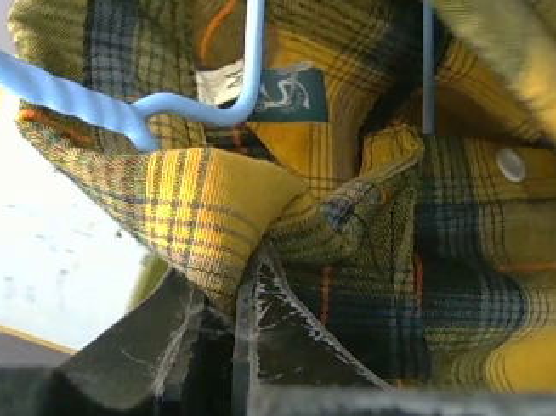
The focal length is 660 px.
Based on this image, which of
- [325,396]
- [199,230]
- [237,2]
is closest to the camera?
[325,396]

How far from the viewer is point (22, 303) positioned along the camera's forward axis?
0.730m

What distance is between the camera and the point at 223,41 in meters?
0.157

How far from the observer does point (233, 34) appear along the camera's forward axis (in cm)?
15.8

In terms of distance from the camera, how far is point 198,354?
0.089 metres

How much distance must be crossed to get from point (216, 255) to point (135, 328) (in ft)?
0.073

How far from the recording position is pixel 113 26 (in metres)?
0.140

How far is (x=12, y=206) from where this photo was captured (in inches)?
27.34

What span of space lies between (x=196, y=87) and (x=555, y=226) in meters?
0.128

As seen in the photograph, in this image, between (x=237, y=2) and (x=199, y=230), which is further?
(x=237, y=2)

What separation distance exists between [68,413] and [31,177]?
2.270 ft

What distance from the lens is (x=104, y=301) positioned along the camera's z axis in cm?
73.8

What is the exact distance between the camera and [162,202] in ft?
0.367

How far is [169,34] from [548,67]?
8.5cm

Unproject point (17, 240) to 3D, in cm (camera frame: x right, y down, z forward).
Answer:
(-27.8, 3.4, 70.7)

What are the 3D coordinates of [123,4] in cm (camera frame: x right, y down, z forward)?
(-3.4, -4.5, 14.1)

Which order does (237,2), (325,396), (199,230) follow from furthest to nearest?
(237,2), (199,230), (325,396)

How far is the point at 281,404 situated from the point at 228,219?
3.11 inches

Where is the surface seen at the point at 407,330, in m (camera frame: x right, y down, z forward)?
(0.034, 0.032, 0.180)

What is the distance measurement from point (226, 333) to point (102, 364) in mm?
30

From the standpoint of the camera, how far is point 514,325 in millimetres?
206
